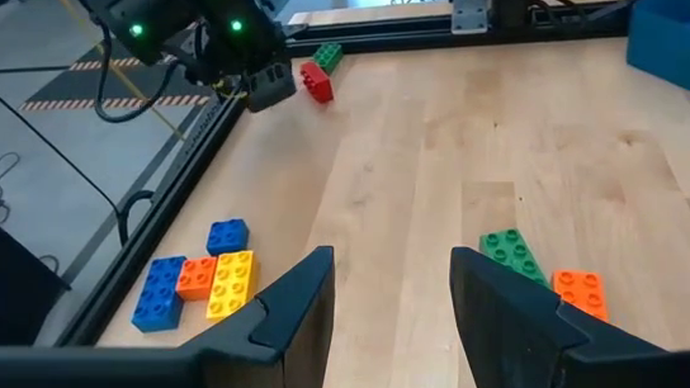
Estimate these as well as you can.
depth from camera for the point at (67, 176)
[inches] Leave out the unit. 82.6
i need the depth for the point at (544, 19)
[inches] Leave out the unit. 22.4
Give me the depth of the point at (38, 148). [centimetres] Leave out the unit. 235.4
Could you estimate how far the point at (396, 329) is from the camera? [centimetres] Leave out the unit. 30.9
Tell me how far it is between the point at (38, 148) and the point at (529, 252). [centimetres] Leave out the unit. 278.8
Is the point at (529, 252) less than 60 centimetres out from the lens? yes
